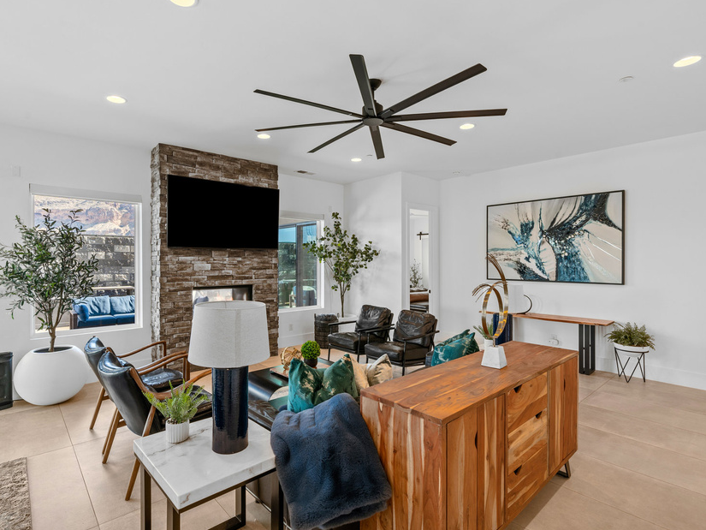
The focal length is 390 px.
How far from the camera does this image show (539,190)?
5599 mm

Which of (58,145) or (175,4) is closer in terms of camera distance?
(175,4)

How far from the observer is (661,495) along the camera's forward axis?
8.08 feet

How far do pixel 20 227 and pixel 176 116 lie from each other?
2081 millimetres

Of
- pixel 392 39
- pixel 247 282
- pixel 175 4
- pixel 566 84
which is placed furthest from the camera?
pixel 247 282

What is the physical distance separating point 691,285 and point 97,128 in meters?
6.69

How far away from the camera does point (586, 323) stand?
191 inches

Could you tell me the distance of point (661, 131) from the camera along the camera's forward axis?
434 cm

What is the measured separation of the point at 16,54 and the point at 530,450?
4135mm

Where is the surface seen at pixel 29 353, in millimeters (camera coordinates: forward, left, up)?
(3705, 3236, -880)

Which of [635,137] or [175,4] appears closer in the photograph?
[175,4]

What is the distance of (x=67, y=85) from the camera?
2996 mm

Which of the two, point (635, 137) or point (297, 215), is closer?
point (635, 137)

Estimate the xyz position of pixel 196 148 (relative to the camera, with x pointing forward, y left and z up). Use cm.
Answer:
(478, 199, 147)

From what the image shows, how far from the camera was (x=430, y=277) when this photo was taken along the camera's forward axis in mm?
6546

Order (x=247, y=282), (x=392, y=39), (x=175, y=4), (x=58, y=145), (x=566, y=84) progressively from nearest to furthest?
(x=175, y=4) < (x=392, y=39) < (x=566, y=84) < (x=58, y=145) < (x=247, y=282)

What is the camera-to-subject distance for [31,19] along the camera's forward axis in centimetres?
218

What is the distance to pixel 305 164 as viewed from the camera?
5.64m

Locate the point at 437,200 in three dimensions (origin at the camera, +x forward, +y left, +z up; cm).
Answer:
(674, -145, 111)

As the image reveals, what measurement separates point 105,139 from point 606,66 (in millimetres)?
4943

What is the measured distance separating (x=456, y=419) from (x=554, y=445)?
1216mm

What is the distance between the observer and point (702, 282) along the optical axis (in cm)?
441

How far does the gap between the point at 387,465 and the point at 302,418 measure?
0.43 metres
